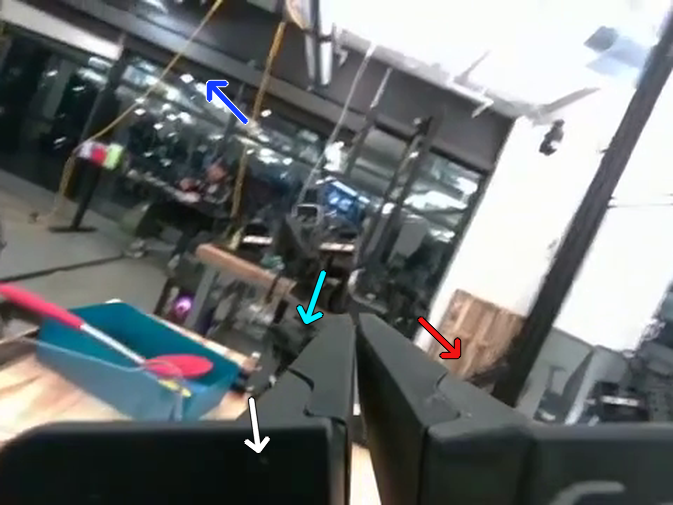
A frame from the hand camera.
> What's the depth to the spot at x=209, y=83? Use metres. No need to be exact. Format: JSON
{"answer_m": 4.8}
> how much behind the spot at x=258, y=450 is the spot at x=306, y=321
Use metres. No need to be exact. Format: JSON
{"answer_m": 0.8}
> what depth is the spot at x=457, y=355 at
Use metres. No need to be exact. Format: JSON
{"answer_m": 5.2}
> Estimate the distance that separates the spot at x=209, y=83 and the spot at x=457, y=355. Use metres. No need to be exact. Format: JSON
{"answer_m": 4.0}
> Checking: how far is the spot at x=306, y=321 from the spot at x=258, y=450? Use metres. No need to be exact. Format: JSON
{"answer_m": 0.8}
